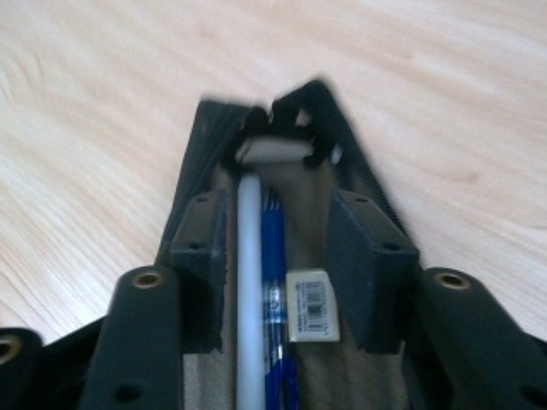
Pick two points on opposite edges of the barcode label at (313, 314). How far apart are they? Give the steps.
Actual size ≈ 3.3 cm
Edge pixels: (313, 270), (313, 340)
Apparent size = 340 - 270 = 70 px
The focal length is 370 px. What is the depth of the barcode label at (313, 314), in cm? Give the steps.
Distance from the camera = focal length × actual size / apparent size = 370 × 3.3 / 70 = 17.4 cm
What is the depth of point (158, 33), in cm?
29.1
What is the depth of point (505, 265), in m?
0.179
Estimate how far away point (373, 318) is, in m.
0.078
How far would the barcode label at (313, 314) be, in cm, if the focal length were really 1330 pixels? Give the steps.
Distance from the camera = focal length × actual size / apparent size = 1330 × 3.3 / 70 = 62.7 cm
